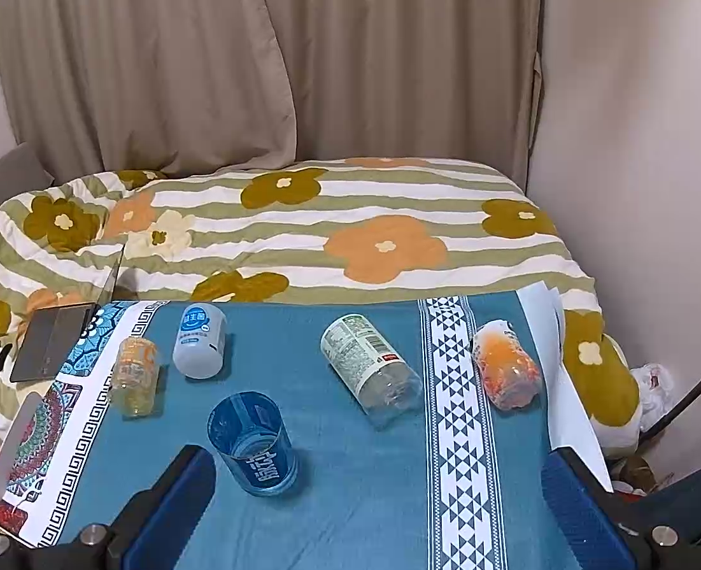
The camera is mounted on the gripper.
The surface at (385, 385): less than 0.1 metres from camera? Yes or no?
No
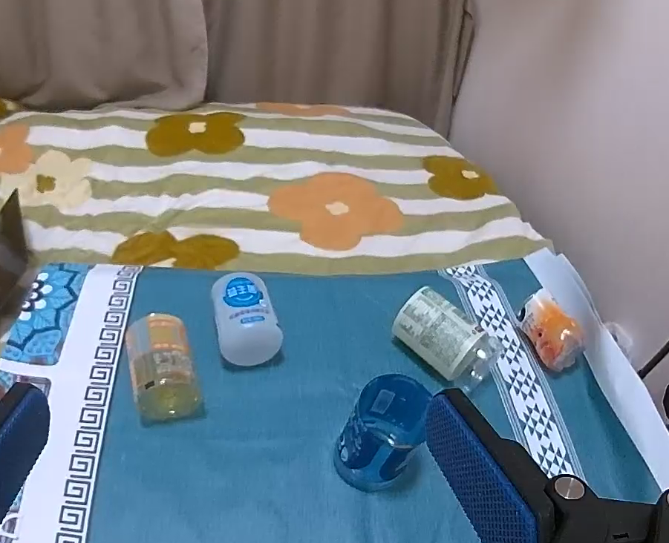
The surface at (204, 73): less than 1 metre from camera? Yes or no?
No
